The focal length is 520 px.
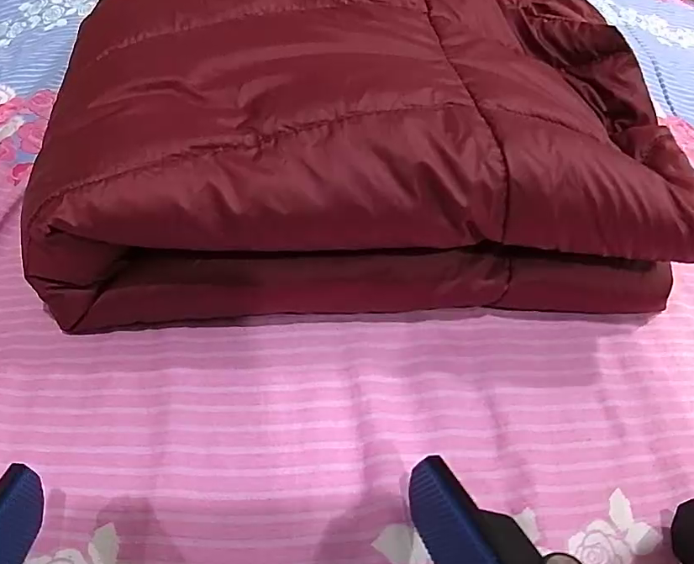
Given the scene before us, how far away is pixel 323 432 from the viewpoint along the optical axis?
13.0 centimetres

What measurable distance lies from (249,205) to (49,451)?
0.08m

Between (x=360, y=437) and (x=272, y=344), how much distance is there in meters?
0.04

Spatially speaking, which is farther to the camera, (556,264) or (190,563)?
(556,264)

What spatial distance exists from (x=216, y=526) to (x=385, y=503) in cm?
4.1

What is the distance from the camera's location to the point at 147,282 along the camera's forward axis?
0.13m

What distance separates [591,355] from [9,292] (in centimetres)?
19.7

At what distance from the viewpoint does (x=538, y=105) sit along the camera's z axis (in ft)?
0.47

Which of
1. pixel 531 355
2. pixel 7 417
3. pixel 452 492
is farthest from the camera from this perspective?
pixel 531 355

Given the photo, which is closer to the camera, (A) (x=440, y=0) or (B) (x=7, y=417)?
(B) (x=7, y=417)

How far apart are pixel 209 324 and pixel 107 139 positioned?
0.06m

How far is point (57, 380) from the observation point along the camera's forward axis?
0.428 feet

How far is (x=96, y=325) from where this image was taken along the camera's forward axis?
0.14 m

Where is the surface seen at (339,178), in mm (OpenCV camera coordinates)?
(-1, -25, 124)

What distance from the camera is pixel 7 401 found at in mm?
122

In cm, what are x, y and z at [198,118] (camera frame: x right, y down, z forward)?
(-3.7, -4.3, 12.7)

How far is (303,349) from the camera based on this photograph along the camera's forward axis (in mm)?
146

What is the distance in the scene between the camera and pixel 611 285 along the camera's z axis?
0.16m

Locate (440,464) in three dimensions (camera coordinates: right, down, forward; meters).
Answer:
(0.021, 0.038, 0.104)

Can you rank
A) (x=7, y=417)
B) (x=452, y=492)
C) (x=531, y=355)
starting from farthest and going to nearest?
1. (x=531, y=355)
2. (x=7, y=417)
3. (x=452, y=492)

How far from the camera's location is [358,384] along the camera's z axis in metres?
0.14

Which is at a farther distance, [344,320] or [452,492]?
[344,320]

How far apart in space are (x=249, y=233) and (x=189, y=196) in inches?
0.68
